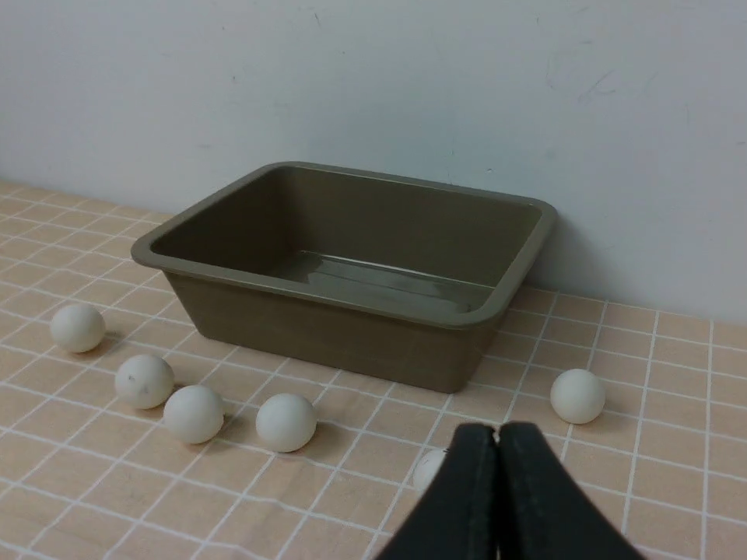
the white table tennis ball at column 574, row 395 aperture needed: 3.9 cm
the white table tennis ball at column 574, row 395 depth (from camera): 50.9 cm
